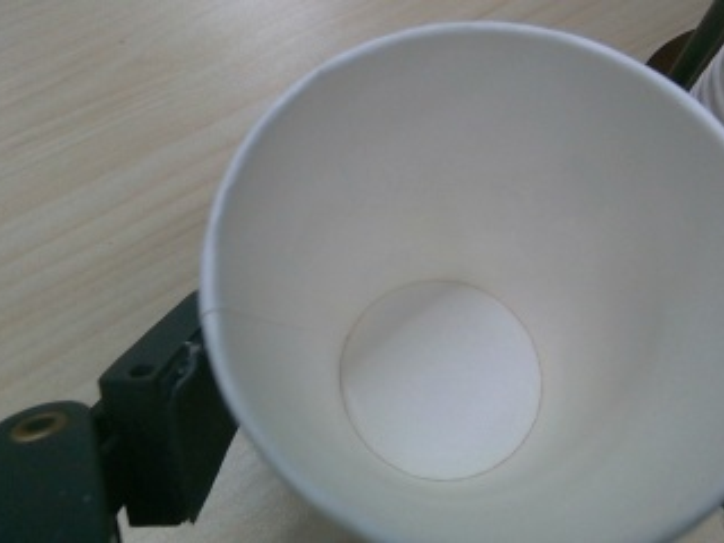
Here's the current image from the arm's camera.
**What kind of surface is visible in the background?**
It is a light-coloured surface with a wood grain.

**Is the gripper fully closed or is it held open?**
It looks open, with the one jaw that is clearly visible resting at the side of the white object.

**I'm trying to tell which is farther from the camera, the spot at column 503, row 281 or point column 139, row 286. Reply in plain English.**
It would be point column 139, row 286.

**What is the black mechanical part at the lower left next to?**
It is next to the outside of the white paper cup.

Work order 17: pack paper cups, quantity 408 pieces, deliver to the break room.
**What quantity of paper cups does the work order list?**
The work order lists 408 pieces.

